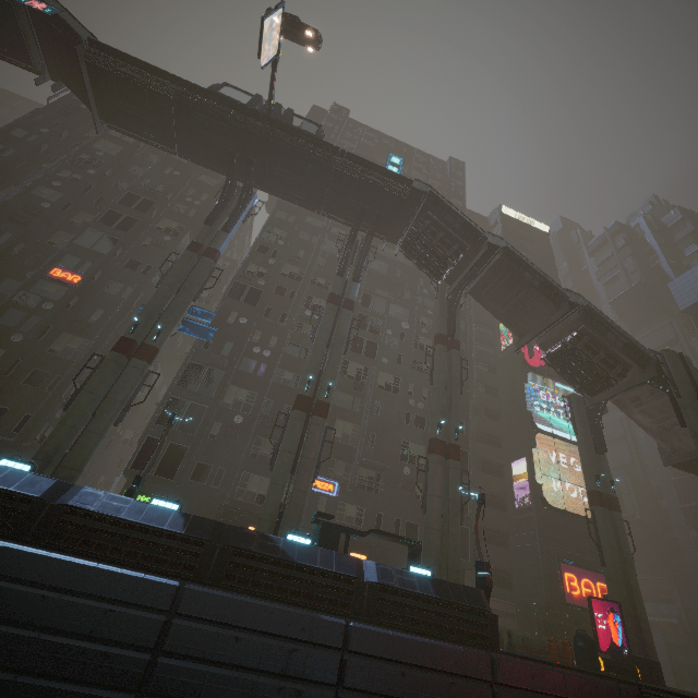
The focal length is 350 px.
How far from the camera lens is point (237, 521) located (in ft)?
73.2

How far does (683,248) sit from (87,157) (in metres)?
88.4

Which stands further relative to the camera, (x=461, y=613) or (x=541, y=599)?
(x=541, y=599)

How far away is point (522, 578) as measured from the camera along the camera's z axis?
28188 mm

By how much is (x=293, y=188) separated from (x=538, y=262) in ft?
129

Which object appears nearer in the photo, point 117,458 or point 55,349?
point 55,349

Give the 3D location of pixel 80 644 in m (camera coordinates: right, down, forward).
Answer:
(-7.99, 8.76, 10.37)

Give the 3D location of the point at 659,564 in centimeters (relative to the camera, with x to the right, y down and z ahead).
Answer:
(4112, 2854, 4625)

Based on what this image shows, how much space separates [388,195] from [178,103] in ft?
53.4

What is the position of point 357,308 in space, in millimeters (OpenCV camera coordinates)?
(850, -4252, 36281)

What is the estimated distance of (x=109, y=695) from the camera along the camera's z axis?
10.0 meters

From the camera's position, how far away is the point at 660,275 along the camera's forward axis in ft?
200

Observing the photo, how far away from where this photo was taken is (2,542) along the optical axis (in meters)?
11.0

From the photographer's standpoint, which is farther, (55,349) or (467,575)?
(467,575)

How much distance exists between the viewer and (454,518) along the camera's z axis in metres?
20.5

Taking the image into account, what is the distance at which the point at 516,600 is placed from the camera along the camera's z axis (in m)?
27.9

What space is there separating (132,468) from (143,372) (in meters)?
6.67

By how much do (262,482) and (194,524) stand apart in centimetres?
1155

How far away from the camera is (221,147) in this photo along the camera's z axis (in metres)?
26.6

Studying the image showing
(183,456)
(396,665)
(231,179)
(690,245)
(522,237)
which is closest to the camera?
(396,665)

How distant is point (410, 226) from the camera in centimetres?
2925

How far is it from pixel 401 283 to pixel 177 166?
1074 inches

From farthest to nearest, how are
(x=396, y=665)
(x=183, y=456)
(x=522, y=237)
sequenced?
(x=522, y=237) > (x=183, y=456) > (x=396, y=665)
